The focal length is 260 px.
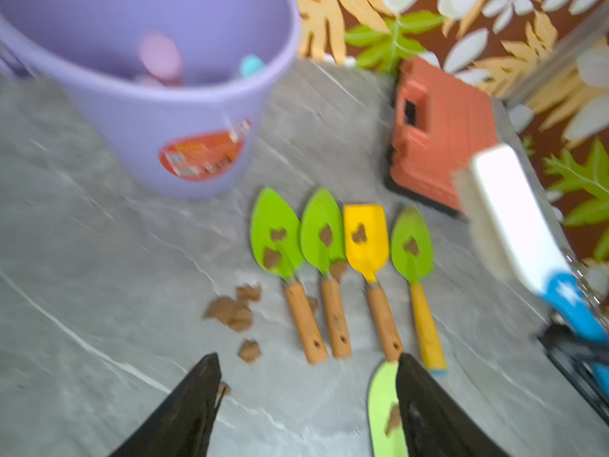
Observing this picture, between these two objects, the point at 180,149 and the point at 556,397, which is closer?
the point at 180,149

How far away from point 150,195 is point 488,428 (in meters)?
0.50

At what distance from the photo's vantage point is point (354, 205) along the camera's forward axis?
14.24 inches

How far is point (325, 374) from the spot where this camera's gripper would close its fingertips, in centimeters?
22.3

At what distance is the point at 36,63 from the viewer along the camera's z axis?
0.438ft

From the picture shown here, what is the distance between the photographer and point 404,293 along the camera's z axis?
0.36 metres

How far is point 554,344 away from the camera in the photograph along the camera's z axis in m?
0.15

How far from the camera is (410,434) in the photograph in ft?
0.28

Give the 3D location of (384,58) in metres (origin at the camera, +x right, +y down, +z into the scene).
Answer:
(0.165, -0.330, 0.525)

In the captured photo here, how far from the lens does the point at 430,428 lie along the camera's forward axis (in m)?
0.07

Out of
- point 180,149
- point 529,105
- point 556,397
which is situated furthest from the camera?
point 529,105

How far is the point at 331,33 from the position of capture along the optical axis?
46.7cm

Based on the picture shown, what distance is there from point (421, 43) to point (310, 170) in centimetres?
36.7

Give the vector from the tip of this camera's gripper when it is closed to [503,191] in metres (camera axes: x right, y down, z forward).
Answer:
(0.126, -0.072, 0.066)

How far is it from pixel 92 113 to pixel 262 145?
21.6cm

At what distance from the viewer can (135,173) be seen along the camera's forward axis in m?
0.26

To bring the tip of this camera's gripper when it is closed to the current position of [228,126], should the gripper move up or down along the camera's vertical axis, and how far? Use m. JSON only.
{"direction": "up", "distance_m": 0.128}

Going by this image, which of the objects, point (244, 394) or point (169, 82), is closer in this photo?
point (169, 82)

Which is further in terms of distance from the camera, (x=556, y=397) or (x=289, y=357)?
(x=556, y=397)

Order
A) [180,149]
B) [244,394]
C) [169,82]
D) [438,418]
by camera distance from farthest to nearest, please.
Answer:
[244,394], [180,149], [169,82], [438,418]

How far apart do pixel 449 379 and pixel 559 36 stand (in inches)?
27.08

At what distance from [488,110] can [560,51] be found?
269 mm

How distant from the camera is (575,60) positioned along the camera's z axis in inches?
21.50

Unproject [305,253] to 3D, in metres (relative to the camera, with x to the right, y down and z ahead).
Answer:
(0.001, 0.029, 0.326)

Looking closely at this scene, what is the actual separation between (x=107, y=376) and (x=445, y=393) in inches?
11.27

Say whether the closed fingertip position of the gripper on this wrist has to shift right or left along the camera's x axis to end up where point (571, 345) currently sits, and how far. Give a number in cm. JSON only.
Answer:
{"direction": "right", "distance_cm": 15.3}

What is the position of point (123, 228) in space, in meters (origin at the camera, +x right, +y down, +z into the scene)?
(-0.198, 0.000, 0.282)
